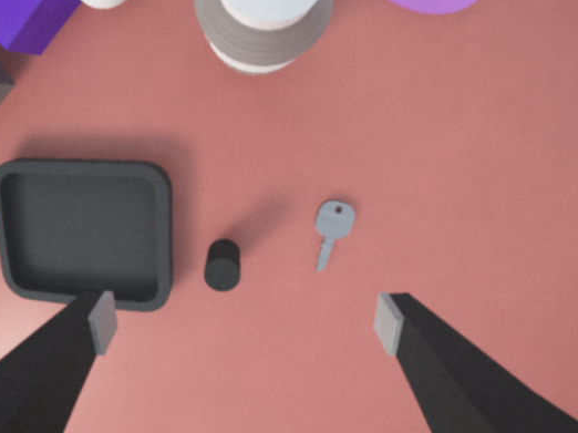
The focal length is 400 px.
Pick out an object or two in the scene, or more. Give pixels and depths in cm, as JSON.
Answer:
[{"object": "cube", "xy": [22, 3], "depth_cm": 13.3}, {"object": "tray", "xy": [85, 229], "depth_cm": 20.2}, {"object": "key", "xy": [331, 226], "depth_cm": 21.8}, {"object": "cap", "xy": [223, 265], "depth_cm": 19.1}]

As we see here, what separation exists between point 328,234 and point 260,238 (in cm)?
3.7

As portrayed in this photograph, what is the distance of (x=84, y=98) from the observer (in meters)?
0.185

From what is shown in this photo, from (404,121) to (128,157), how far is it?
15.0cm

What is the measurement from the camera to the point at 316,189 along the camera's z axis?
21.5 cm

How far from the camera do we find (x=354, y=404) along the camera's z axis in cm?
26.5

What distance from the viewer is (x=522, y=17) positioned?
0.651 feet

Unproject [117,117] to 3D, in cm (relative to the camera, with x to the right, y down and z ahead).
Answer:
(-8.9, -5.1, 19.1)

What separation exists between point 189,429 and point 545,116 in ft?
1.063

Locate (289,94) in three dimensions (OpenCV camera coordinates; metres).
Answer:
(0.001, -0.062, 0.198)

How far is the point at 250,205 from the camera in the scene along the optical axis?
0.698ft

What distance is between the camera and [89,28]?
0.572ft

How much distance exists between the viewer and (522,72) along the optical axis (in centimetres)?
20.9

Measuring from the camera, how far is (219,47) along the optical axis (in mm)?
124
